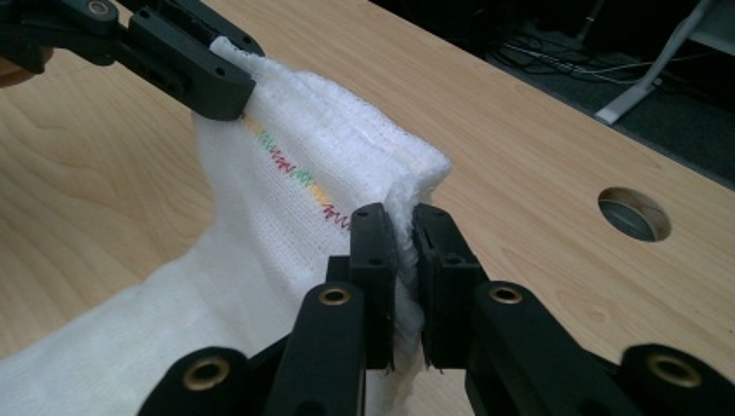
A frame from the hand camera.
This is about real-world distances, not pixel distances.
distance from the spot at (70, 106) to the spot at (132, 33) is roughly 23 cm
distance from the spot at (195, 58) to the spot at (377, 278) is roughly 10 cm
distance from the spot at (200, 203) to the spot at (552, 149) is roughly 27 cm
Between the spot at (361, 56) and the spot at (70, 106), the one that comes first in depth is the spot at (70, 106).
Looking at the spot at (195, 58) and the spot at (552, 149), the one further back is the spot at (552, 149).
